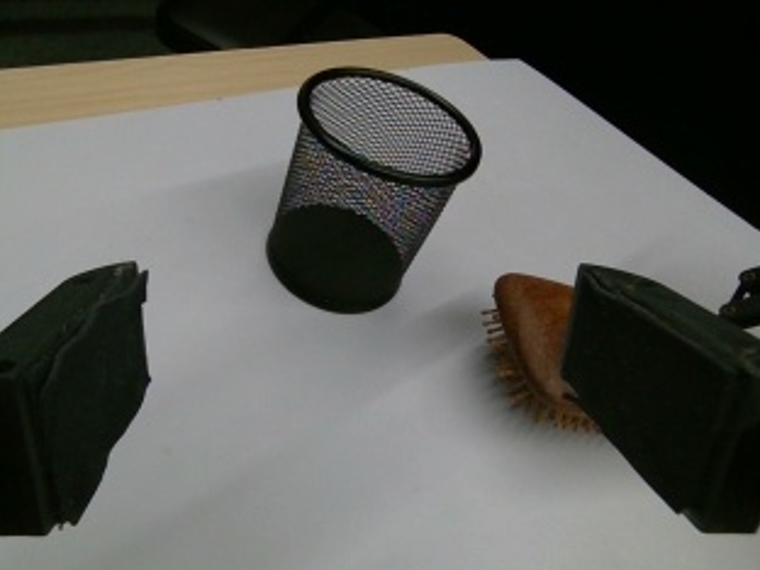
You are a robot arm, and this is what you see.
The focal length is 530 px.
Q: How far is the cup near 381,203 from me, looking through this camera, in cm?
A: 23.5 centimetres
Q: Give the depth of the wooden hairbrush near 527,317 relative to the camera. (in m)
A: 0.272 metres
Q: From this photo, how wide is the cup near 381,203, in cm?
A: 7.7 centimetres
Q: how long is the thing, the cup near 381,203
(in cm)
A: 12.8 centimetres
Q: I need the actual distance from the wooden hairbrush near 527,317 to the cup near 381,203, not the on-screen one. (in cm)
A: 10.2 centimetres
